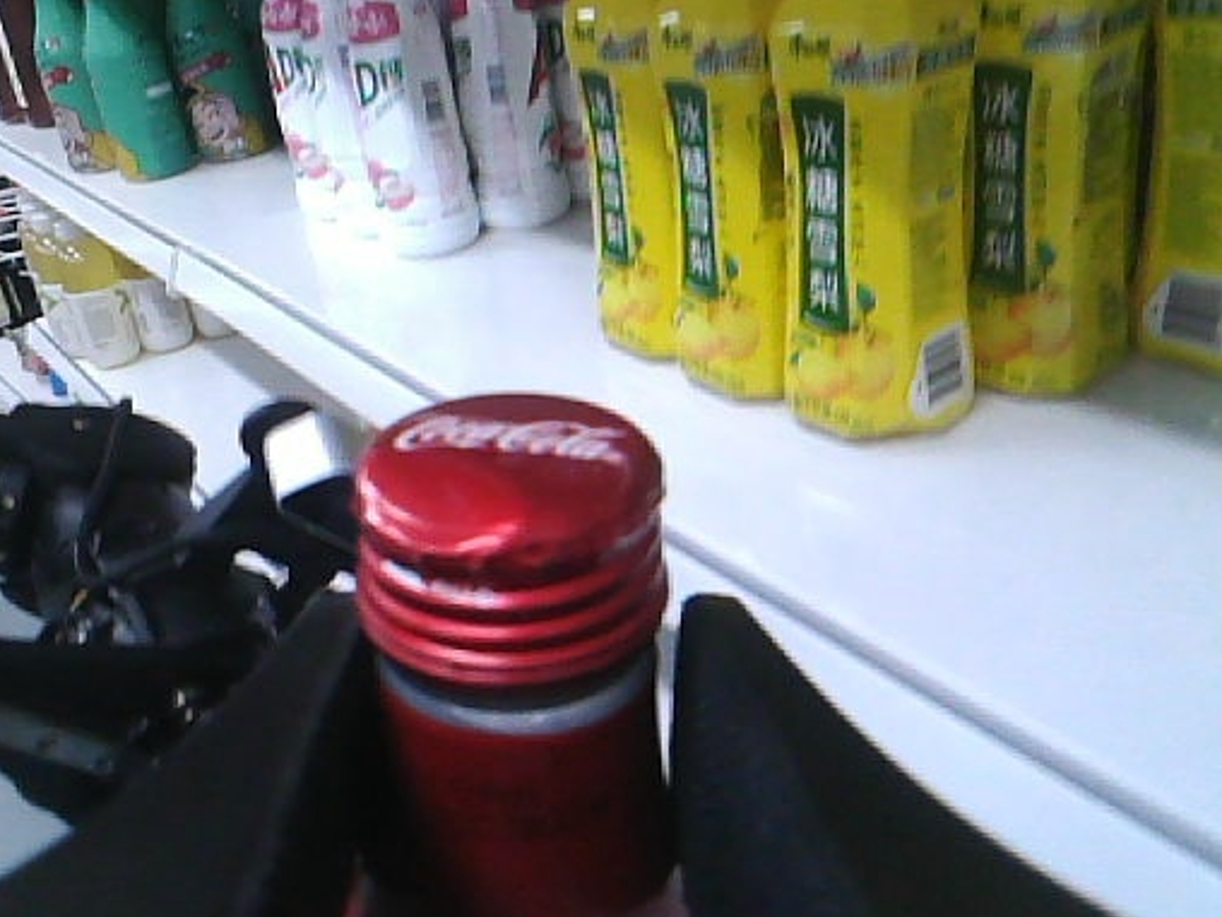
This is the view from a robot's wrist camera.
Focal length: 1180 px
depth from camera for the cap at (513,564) I'd say 9.1cm.
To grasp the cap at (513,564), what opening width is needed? Approximately 2.4cm.
